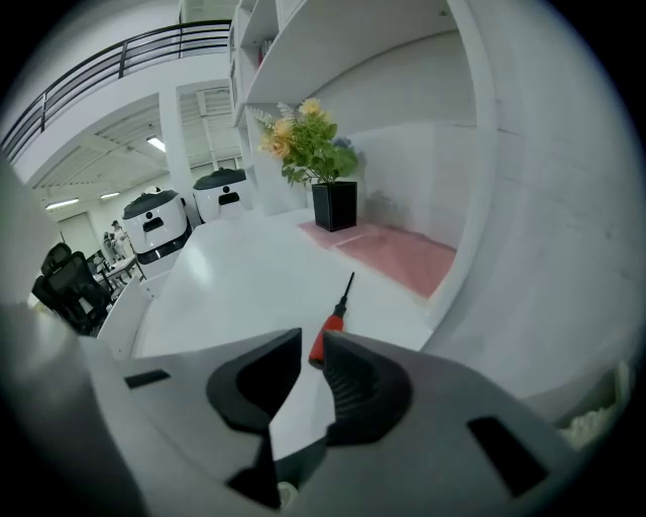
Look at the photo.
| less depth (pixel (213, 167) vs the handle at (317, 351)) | The handle at (317, 351). |
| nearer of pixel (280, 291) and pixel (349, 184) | Pixel (280, 291). |
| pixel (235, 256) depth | 14.5in. |
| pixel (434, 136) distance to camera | 8.9in. |
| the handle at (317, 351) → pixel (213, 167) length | 238.9in. |
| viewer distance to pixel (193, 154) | 120.8in. |
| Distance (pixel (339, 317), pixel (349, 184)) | 12.9in. |
